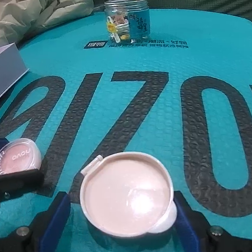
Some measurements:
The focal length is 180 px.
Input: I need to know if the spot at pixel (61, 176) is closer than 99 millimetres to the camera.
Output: no
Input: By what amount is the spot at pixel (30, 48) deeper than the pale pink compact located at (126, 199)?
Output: roughly 280 millimetres
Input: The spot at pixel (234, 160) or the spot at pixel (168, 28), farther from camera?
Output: the spot at pixel (168, 28)
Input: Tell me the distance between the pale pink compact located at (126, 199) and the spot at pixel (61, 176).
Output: roughly 64 millimetres
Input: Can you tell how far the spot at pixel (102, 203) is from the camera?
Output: roughly 100 millimetres
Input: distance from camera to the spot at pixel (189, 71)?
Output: roughly 225 millimetres
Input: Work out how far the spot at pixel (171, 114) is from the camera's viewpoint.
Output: roughly 174 millimetres
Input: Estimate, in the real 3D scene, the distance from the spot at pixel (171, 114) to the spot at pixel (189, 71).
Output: roughly 89 millimetres
